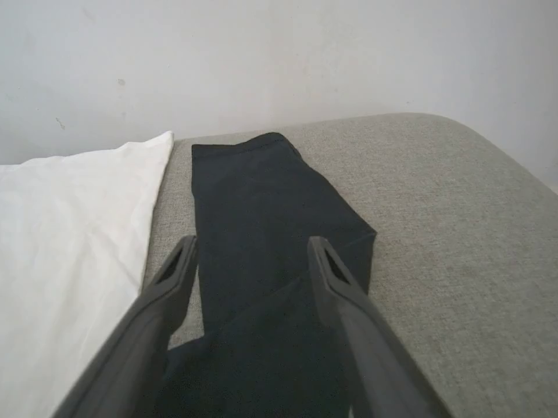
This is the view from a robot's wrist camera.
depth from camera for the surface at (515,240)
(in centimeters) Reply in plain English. In camera coordinates, the surface at (515,240) has a depth of 20.5 centimeters.
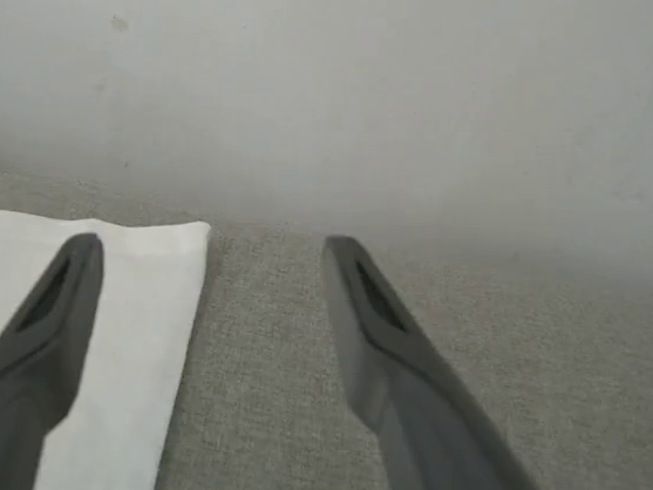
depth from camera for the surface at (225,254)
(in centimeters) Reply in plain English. In camera coordinates, the surface at (225,254) has a depth of 26.6 centimeters.
